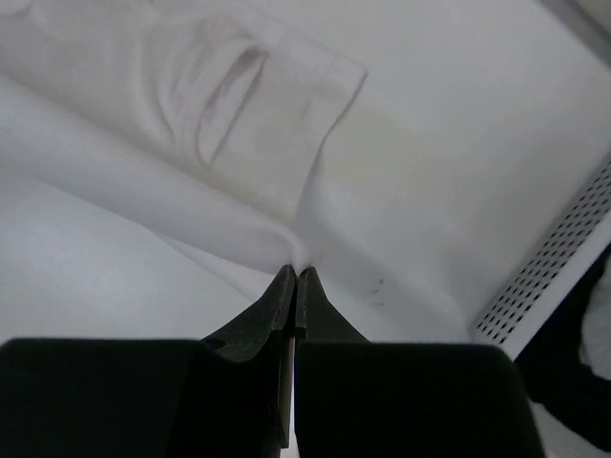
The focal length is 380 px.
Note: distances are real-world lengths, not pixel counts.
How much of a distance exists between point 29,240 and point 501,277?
1.407 ft

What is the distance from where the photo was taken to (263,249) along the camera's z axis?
0.681ft

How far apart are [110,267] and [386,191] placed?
0.254 meters

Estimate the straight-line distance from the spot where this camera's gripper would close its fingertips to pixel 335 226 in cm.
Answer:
19.3

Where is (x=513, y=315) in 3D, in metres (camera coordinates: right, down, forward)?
(0.157, 0.070, 0.294)

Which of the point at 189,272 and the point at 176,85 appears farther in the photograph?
the point at 189,272

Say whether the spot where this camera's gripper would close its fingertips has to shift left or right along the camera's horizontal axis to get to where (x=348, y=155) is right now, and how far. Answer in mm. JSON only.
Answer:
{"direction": "right", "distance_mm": 37}

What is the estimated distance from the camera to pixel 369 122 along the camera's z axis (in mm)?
332

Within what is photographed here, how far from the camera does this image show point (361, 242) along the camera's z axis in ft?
1.126

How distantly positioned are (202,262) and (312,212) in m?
0.105

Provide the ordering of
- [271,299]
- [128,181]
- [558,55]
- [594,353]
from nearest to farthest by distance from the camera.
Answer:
[271,299], [128,181], [594,353], [558,55]

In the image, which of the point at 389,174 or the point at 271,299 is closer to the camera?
the point at 271,299

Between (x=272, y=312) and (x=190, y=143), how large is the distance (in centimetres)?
25.6

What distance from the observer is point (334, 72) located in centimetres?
32.5

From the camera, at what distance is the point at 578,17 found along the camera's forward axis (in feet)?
1.124

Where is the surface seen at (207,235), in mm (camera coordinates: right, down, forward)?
(-64, 5, 225)

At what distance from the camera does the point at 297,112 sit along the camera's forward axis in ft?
1.070

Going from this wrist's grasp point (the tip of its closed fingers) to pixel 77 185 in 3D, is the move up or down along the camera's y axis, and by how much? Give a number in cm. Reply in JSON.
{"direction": "up", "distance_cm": 4.6}

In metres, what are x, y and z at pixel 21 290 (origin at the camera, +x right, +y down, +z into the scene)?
(-0.256, 0.056, 0.324)

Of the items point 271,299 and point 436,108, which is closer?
point 271,299

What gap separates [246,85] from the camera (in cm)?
31.9

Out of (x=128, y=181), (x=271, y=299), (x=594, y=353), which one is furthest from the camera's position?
(x=594, y=353)

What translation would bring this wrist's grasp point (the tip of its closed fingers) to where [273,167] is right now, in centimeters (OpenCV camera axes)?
(-3.0, -7.1, 18.1)

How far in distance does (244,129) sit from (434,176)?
17.6cm

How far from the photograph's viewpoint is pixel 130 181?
0.228 metres

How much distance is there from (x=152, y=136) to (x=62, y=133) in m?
0.087

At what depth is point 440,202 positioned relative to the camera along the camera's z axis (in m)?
0.345
